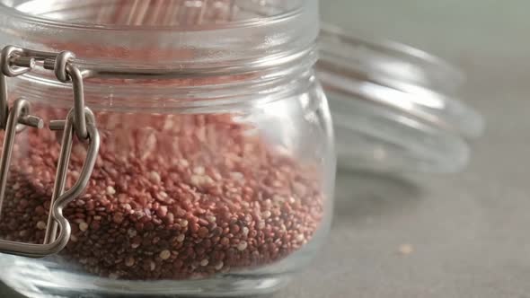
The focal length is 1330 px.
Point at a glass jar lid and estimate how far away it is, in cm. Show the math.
Position in the image: (395, 105)
Edge pixels: (320, 51), (467, 159)
Size in pixels = √((467 − 320)² + (159 − 51)²) = 182 px
True size ≈ 6.1 cm
Depth = focal length × true size / size in pixels = 1330 × 6.1 / 182 = 44.6 cm
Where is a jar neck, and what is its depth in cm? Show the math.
Position in the image: (175, 90)
Edge pixels: (13, 95), (313, 82)
Size in pixels = √((313 − 13)² + (95 − 82)²) = 300 px
True size ≈ 7.3 cm
Depth = focal length × true size / size in pixels = 1330 × 7.3 / 300 = 32.4 cm
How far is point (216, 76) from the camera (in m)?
0.320
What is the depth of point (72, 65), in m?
0.304
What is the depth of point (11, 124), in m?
0.314
